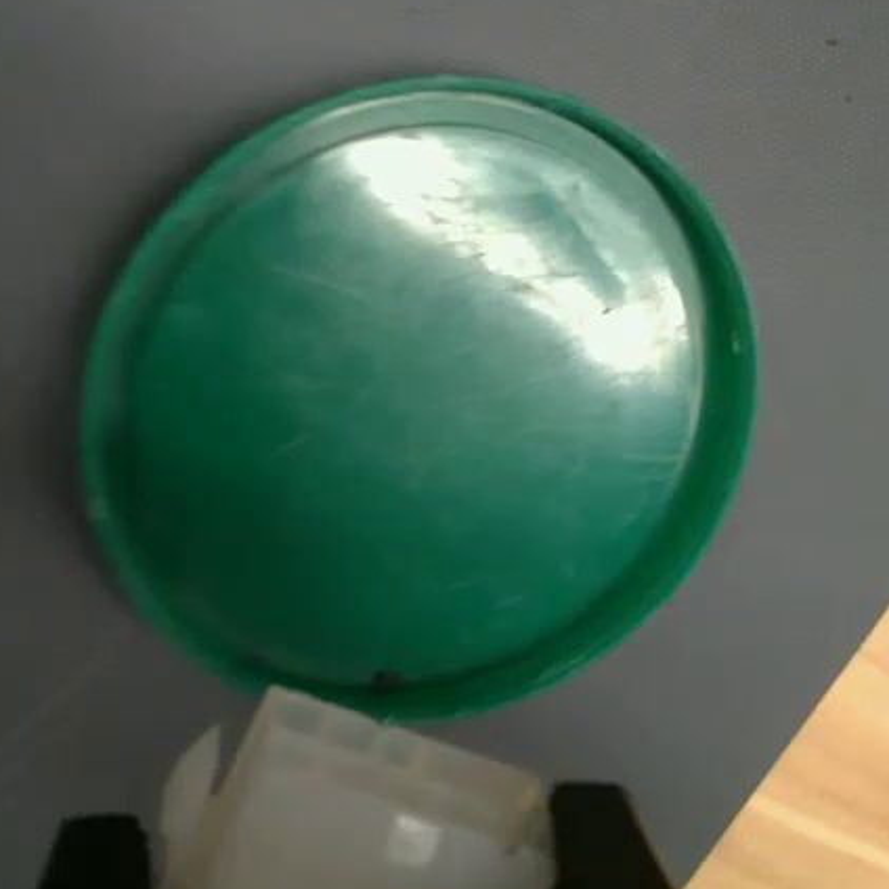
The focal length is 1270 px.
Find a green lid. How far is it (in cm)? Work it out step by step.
Position in the image: (424, 378)
Edges: (84, 398), (753, 398)
Size in pixels = 753 − 84 = 669 px
Real size ≈ 8.9 cm
Depth = focal length × real size / size in pixels = 1270 × 8.9 / 669 = 16.9 cm
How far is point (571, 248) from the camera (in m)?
0.165
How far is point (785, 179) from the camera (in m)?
0.172
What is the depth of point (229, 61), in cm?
16.0
